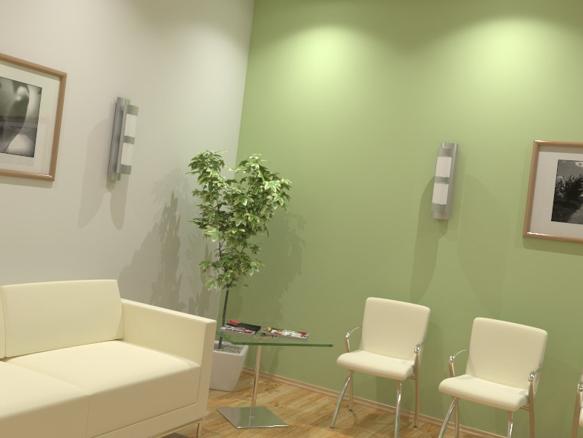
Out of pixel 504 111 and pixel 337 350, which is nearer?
pixel 504 111

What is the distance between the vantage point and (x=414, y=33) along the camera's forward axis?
206 inches

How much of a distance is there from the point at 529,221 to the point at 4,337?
354 centimetres

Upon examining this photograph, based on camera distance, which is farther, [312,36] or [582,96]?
[312,36]

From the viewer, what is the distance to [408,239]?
5.20 metres

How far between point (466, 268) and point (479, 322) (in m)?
0.44

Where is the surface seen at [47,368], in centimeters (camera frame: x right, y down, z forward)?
(-127, 78, 340)

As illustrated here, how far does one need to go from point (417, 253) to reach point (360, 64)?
162cm

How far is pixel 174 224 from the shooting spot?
5.29m

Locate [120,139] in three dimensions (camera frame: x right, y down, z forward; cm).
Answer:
(-119, -55, 450)

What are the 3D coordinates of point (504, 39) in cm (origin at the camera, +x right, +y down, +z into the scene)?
(157, -133, 492)

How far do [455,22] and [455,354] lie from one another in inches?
98.2

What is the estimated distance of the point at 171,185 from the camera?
520 centimetres

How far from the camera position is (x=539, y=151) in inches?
188

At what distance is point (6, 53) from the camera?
372cm

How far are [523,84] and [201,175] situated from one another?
2495 millimetres

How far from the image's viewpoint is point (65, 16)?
4.07 m

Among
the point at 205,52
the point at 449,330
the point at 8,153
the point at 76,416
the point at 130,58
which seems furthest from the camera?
the point at 205,52

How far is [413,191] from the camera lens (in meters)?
5.19

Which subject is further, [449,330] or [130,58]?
[449,330]

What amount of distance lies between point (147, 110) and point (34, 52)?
1.09 meters

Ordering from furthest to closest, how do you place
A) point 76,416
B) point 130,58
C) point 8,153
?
point 130,58, point 8,153, point 76,416

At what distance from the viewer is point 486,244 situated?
4925 mm
